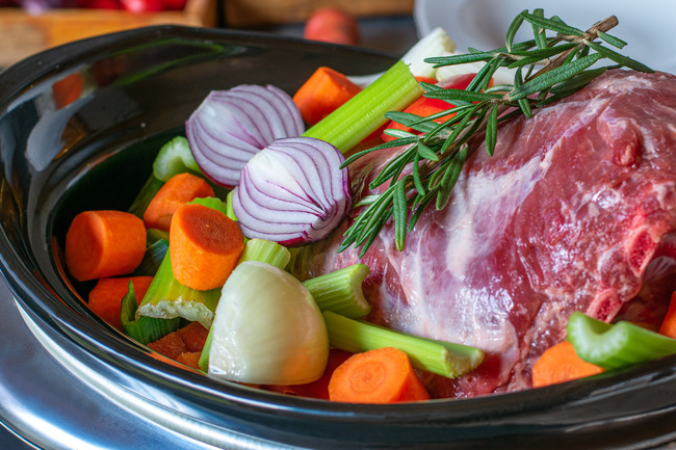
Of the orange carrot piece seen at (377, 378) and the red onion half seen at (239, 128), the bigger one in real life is the red onion half.
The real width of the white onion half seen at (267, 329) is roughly 6.1 cm.
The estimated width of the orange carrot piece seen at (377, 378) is 2.5 cm.
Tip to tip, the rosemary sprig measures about 17.9 cm.
